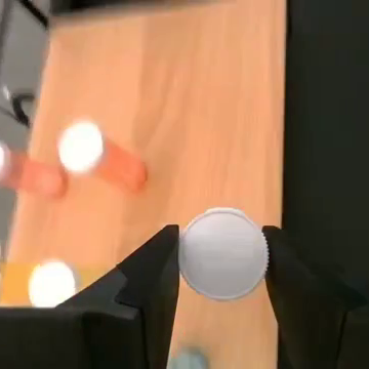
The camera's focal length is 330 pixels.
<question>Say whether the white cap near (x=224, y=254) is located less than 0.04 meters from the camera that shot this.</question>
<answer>no</answer>
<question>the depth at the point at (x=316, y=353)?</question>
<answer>0.070 meters</answer>
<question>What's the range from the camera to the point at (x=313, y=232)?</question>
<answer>0.229 meters</answer>
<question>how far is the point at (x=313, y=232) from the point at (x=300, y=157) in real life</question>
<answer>0.056 meters</answer>
